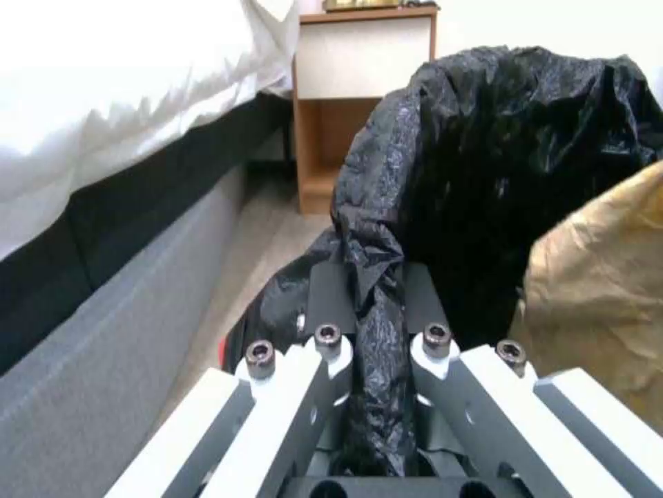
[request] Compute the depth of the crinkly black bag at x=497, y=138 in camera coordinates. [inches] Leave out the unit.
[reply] 6.4
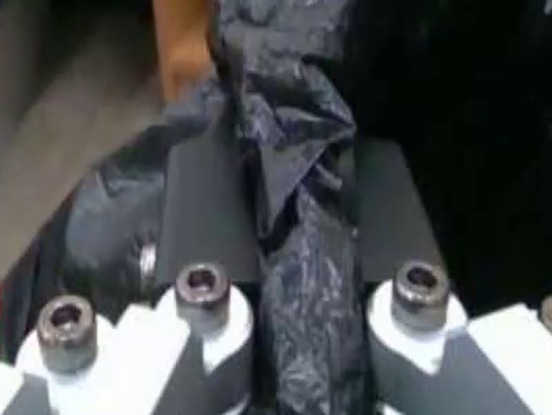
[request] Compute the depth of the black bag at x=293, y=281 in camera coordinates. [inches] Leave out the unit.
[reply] 3.8
